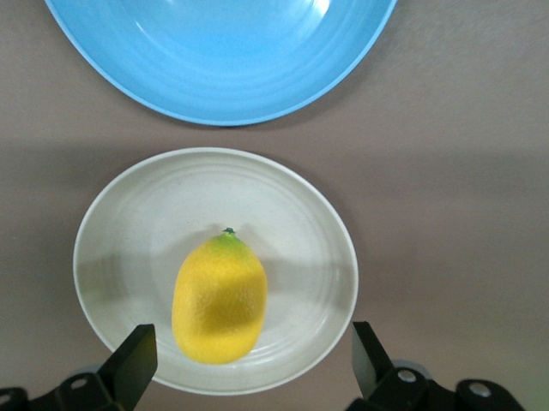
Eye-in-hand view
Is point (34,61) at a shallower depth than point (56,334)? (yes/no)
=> Yes.
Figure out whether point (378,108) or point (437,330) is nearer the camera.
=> Point (378,108).
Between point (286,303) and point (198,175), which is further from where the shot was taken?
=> Point (286,303).
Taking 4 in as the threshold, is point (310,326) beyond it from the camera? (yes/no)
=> Yes.
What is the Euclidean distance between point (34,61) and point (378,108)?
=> Approx. 8.6 in.
